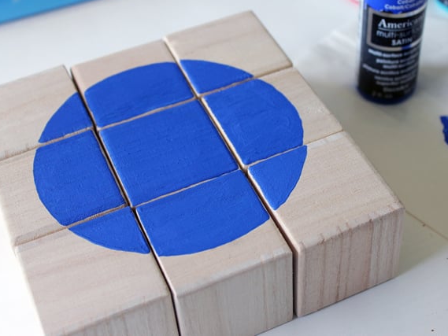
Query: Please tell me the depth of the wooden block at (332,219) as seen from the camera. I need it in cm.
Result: 47.1
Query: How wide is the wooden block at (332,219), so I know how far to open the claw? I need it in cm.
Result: 4.9
